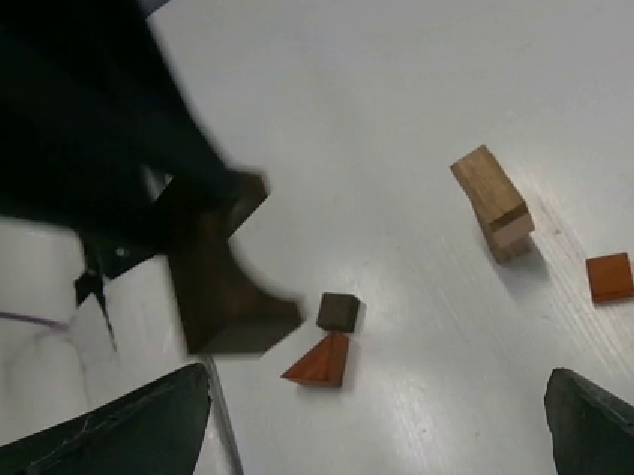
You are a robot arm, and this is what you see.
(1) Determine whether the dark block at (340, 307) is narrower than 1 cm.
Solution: no
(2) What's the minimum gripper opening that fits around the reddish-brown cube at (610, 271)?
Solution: 3.0 cm
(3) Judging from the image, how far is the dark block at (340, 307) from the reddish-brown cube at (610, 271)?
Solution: 21.4 cm
